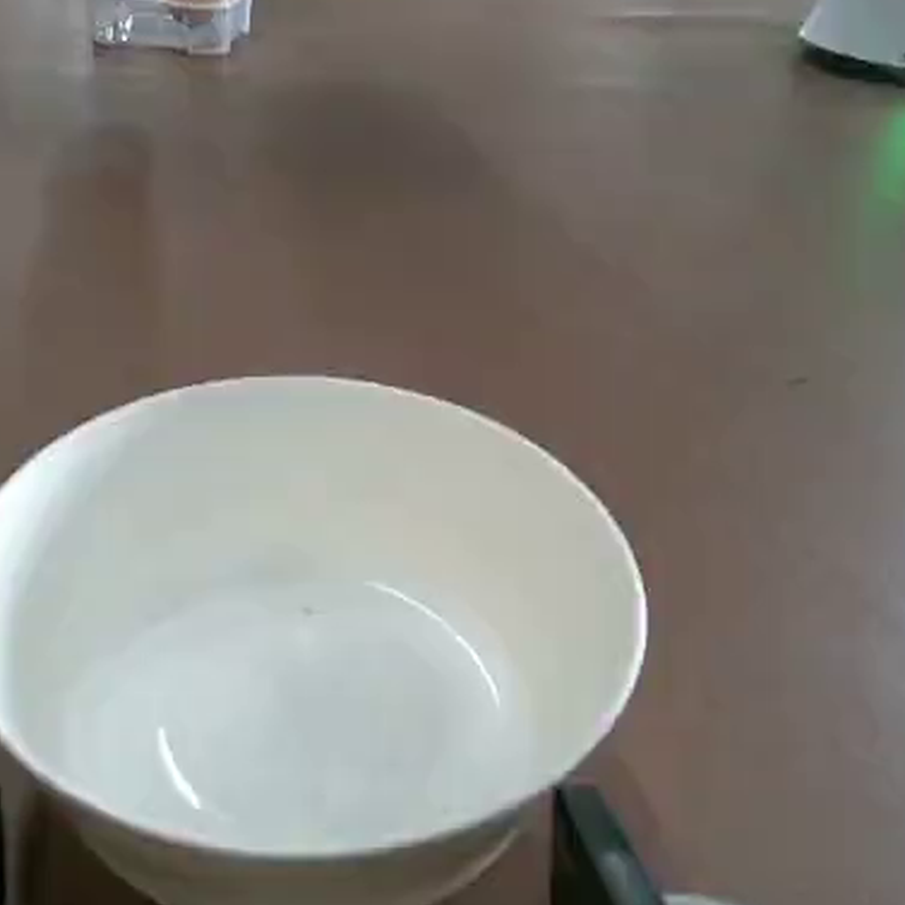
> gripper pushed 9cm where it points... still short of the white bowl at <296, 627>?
no
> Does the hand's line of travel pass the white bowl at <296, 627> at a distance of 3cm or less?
yes
